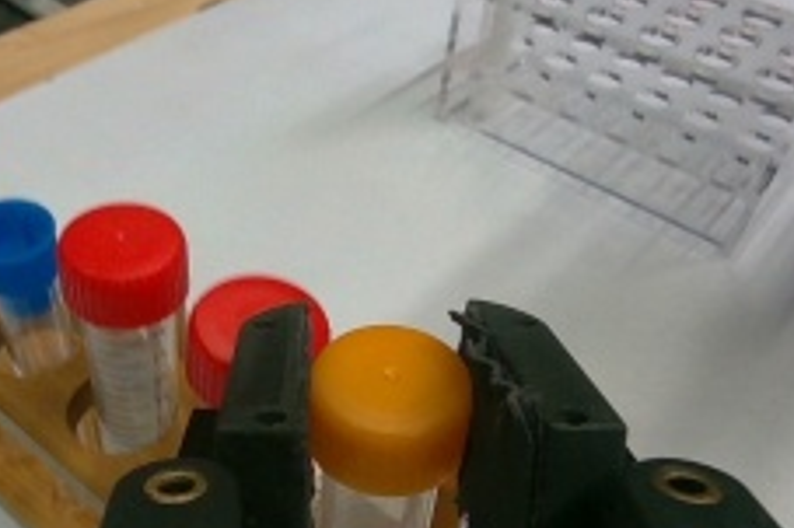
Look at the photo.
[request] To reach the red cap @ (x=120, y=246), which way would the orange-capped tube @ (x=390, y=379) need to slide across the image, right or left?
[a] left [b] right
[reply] a
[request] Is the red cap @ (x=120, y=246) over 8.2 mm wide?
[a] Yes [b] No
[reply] a
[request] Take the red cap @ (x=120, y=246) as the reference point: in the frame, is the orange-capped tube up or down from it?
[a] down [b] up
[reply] a
